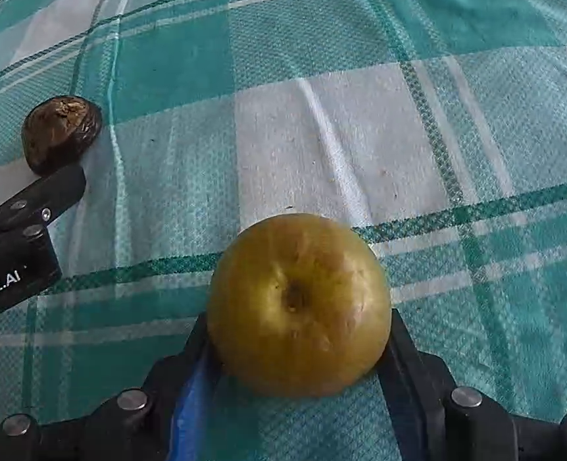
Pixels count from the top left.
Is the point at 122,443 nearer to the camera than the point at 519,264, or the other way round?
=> point at 122,443
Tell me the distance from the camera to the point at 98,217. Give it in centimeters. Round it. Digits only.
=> 16
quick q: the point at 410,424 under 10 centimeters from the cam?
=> Yes
